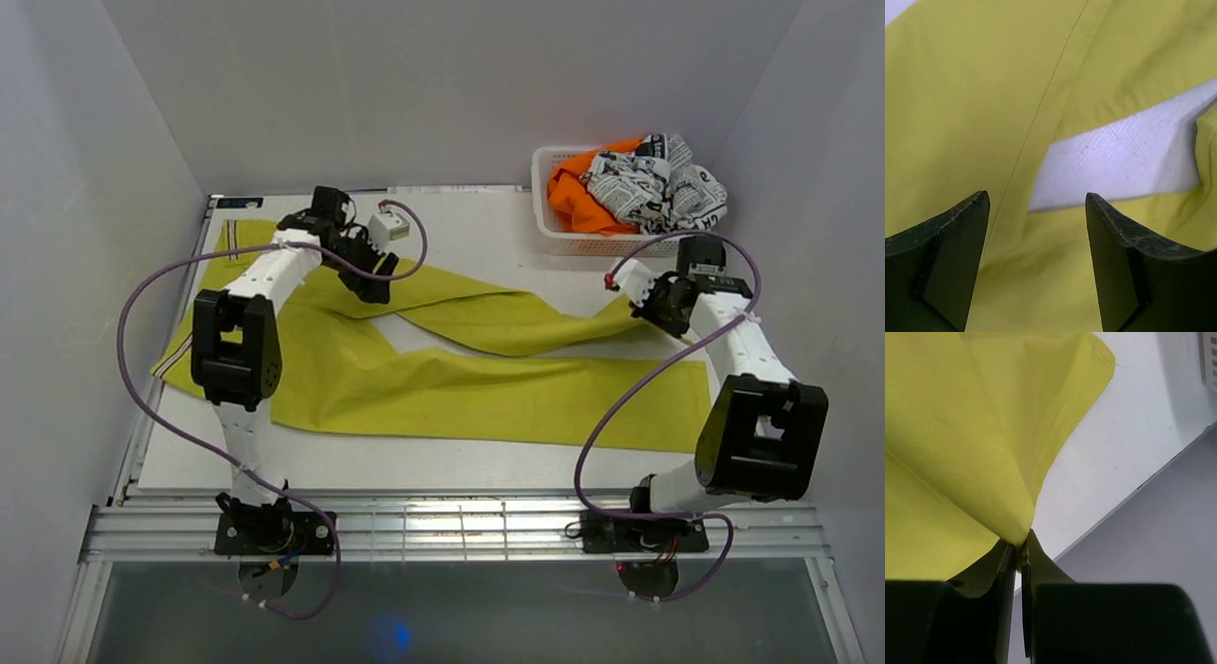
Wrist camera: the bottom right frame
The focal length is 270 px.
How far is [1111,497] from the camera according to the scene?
1.037ft

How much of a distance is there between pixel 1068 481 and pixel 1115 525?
0.361 feet

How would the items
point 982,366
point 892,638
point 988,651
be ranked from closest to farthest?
1. point 892,638
2. point 988,651
3. point 982,366

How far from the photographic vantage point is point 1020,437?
0.693 feet

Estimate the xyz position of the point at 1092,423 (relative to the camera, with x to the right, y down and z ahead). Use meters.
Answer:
(0.037, -0.068, 0.252)

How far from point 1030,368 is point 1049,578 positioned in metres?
0.167

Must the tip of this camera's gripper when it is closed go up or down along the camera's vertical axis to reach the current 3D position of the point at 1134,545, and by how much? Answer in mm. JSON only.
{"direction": "down", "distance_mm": 40}

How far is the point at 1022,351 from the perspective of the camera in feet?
0.615

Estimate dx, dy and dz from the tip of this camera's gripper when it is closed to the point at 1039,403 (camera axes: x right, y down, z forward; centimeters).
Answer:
(0.8, -9.3, 6.4)

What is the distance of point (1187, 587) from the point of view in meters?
0.297

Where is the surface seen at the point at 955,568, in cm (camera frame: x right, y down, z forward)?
(-9.0, 6.7, 24.8)

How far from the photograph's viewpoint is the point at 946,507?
21.8cm

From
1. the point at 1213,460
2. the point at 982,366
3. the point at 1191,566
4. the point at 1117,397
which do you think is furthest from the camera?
the point at 1213,460

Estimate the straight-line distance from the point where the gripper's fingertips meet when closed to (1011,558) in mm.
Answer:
49

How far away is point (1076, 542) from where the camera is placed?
0.328 meters

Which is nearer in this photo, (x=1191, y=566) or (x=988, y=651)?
(x=988, y=651)

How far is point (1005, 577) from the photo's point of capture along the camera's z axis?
80 millimetres

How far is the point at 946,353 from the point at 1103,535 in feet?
0.860

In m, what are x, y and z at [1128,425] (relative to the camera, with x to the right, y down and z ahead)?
(0.076, -0.072, 0.273)

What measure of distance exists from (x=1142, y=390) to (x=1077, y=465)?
9.1 cm

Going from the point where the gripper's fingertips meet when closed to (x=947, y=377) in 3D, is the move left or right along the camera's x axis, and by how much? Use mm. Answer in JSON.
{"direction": "left", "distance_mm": 47}

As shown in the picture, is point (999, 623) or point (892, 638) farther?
point (999, 623)

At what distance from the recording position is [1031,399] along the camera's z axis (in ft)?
0.679

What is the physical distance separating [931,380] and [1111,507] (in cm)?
23.5

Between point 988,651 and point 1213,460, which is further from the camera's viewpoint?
point 1213,460

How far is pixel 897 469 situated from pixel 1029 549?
0.455 feet

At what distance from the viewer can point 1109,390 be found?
9.56 inches
